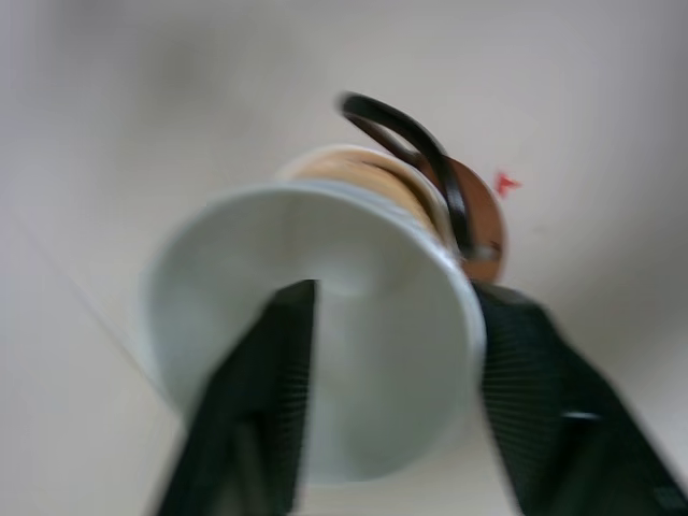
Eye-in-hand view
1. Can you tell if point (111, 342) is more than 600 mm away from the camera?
nope
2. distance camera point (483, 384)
about 8.0 cm
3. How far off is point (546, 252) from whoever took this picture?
about 22.4 cm
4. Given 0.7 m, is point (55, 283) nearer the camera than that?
yep
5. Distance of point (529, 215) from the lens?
about 22.6 cm
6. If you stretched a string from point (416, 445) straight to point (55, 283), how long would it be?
about 37.8 cm
